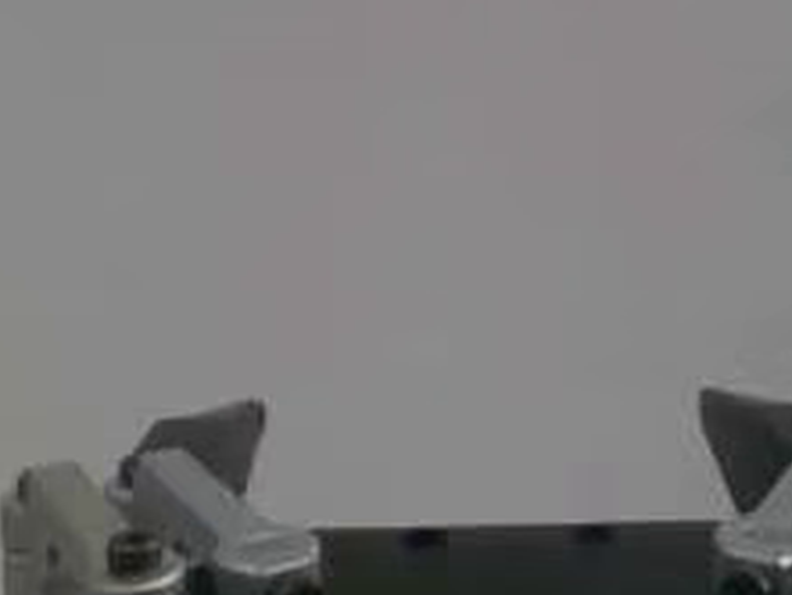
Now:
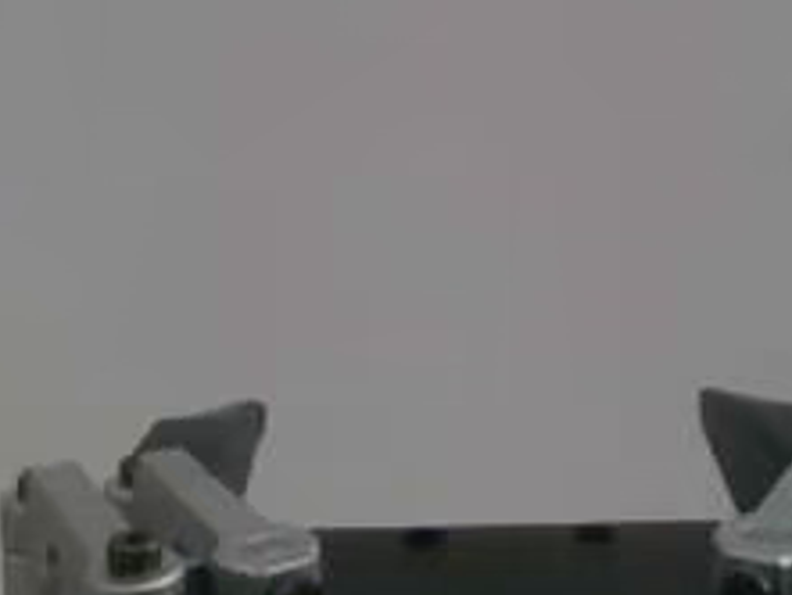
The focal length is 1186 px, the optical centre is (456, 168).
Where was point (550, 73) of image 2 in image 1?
[513, 59]
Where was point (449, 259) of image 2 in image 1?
[421, 249]
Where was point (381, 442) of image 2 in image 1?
[362, 434]
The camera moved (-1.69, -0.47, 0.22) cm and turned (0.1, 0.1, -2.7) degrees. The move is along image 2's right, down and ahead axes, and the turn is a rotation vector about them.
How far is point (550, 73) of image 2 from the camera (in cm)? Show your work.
Same point in image 1: (513, 59)
Lens distortion: small
With the camera's turn undone = (513, 59) rotated by (-0.1, -0.1, 2.7) degrees = (516, 64)
Shift in x = 516 - 550 = -34 px
Pixels from centre = 516 - 456 = 60 px
Depth = (focal length × move right - pixels from centre × move ahead) / shift = (1186 × (-1.69) - 60 × 0.22) / (-34) = (-2004.34 - 13.2) / (-34) = -2017.54 / (-34) = 59.3 cm
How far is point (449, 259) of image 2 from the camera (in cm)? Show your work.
Same point in image 1: (421, 249)
Lens distortion: small
With the camera's turn undone = (421, 249) rotated by (-0.1, -0.1, 2.7) degrees = (415, 249)
Shift in x = 415 - 449 = -34 px
Pixels from centre = 415 - 456 = -41 px
Depth = (focal length × move right - pixels from centre × move ahead) / shift = (1186 × (-1.69) - (-41) × 0.22) / (-34) = (-2004.34 - (-9.02)) / (-34) = -1995.32 / (-34) = 58.7 cm
